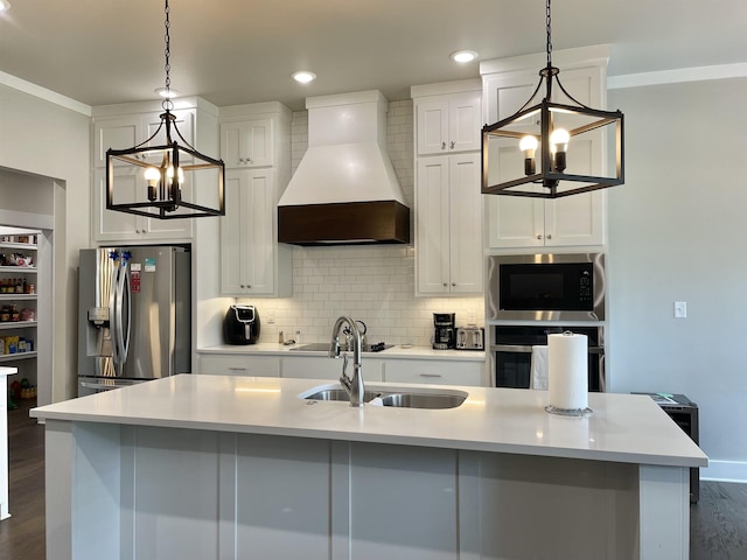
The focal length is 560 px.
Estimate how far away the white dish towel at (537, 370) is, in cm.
295.1
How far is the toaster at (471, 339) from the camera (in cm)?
421.5
